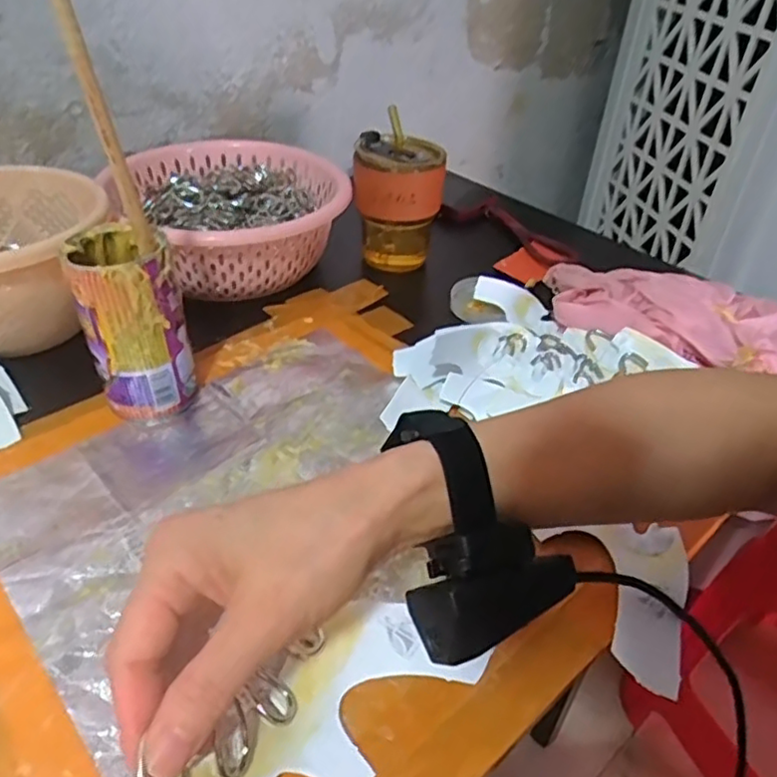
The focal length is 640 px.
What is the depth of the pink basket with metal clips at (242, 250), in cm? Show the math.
Edges: (136, 188), (352, 188)
Physical span ≈ 20.3 cm
Apparent span = 352 - 136 = 216 px
Distance from the camera = focal length × physical span / apparent span = 640 × 20.3 / 216 = 60.1 cm
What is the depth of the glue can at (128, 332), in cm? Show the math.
Edges: (105, 222), (166, 414)
Physical span ≈ 13.5 cm
Apparent span = √((166 - 105)² + (414 - 222)²) = 201 px
Distance from the camera = focal length × physical span / apparent span = 640 × 13.5 / 201 = 43.0 cm
